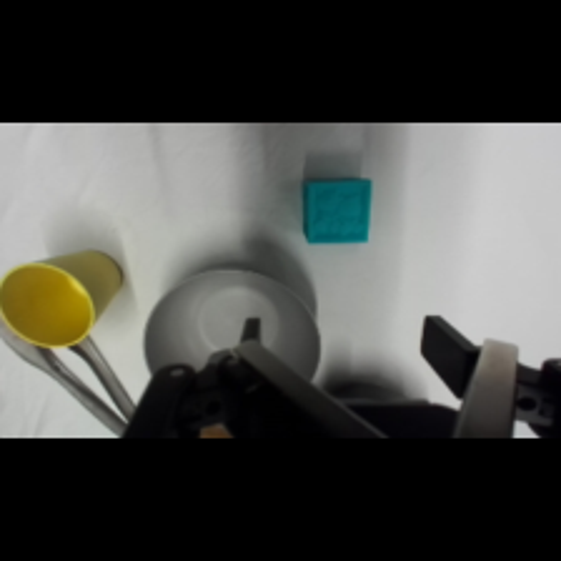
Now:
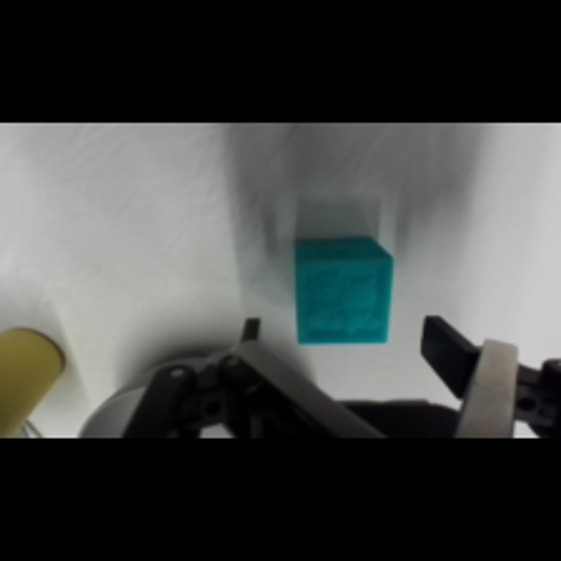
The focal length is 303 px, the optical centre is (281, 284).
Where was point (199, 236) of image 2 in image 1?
[234, 176]
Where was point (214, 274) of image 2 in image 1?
[243, 205]
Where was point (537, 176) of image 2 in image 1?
[465, 135]
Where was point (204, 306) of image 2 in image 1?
[234, 231]
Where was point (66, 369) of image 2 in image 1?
[123, 284]
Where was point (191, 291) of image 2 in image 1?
[226, 219]
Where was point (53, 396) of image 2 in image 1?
[110, 310]
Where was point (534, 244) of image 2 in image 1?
[465, 184]
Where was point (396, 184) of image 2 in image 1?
[373, 139]
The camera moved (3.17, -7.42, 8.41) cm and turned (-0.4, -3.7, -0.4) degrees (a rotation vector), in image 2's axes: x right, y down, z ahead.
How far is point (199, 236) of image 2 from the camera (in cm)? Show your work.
In image 1: (234, 176)
Lens distortion: small
Without the rotation = (234, 176) rotated by (0.4, 3.7, 0.4) degrees = (255, 174)
Shift in y = 174 - 236 = -62 px
Pixels from centre = 174 - 284 = -110 px
Depth = (focal length · move down - pixels from centre · move ahead) / shift = (303 · (-7.42) - (-110) · 8.41) / (-62) = (-2248.26 - (-925.1)) / (-62) = -1323.16 / (-62) = 21.3 cm
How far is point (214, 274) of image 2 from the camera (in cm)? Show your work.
In image 1: (243, 205)
Lens distortion: small
Without the rotation = (243, 205) rotated by (0.4, 3.7, 0.4) degrees = (263, 203)
Shift in y = 203 - 274 = -71 px
Pixels from centre = 203 - 284 = -81 px
Depth = (focal length · move down - pixels from centre · move ahead) / shift = (303 · (-7.42) - (-81) · 8.41) / (-71) = (-2248.26 - (-681.21)) / (-71) = -1567.05 / (-71) = 22.1 cm
